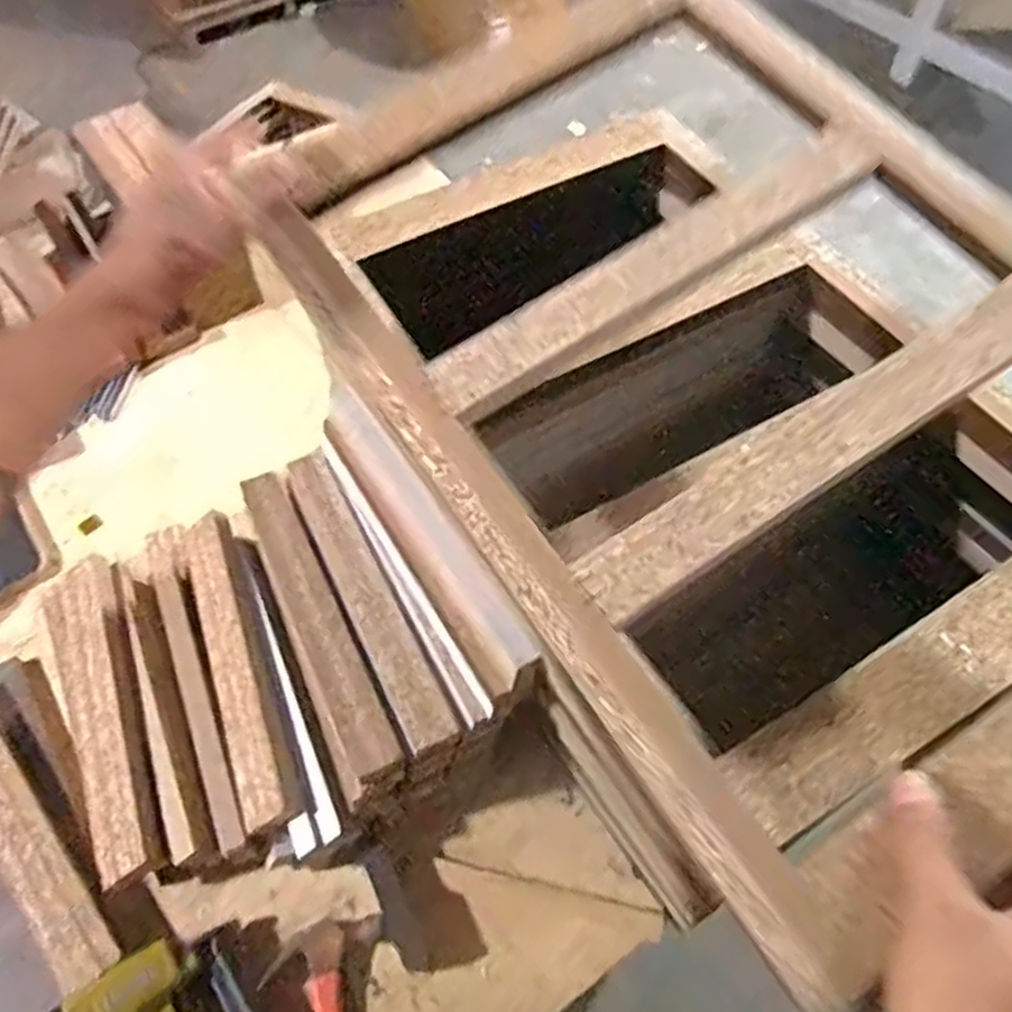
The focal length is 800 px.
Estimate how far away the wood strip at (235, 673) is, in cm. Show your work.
Opposite edges: (206, 514), (276, 825)
Actual span ≈ 28.8 cm
Apparent span = √((276 − 206)² + (825 − 514)²) = 319 px
Depth = focal length × actual span ÷ apparent span = 800 × 28.8 ÷ 319 = 72.2 cm
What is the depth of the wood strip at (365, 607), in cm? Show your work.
Opposite edges: (303, 460), (441, 745)
Actual span ≈ 27.4 cm
Apparent span = √((441 − 303)² + (745 − 460)²) = 317 px
Depth = focal length × actual span ÷ apparent span = 800 × 27.4 ÷ 317 = 69.1 cm
